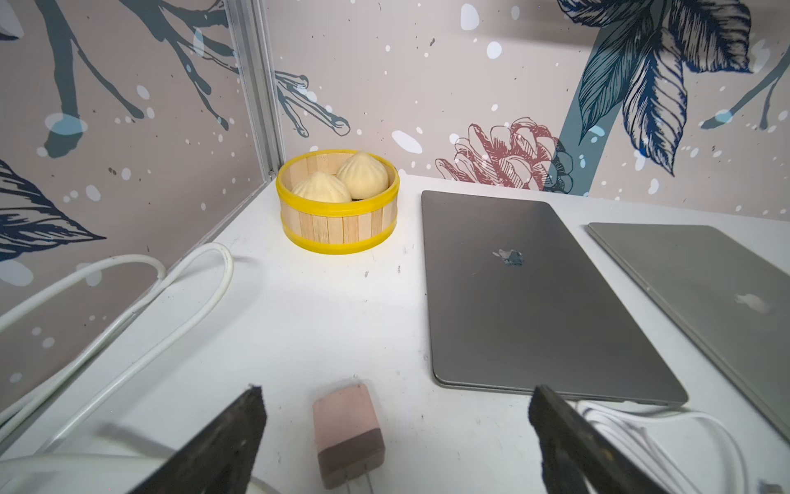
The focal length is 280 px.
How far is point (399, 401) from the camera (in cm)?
21.8
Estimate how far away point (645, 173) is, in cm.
51.5
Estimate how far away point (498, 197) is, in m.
0.459
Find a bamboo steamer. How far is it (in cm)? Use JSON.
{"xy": [338, 227], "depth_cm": 32.3}
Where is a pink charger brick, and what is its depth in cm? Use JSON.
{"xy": [346, 432], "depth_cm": 18.0}
